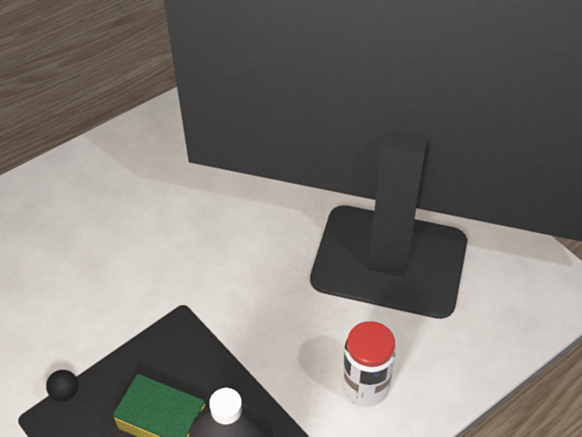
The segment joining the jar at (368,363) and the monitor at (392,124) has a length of 30 cm.
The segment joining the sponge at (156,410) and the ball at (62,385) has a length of 13 cm.
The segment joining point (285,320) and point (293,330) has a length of 2 cm.
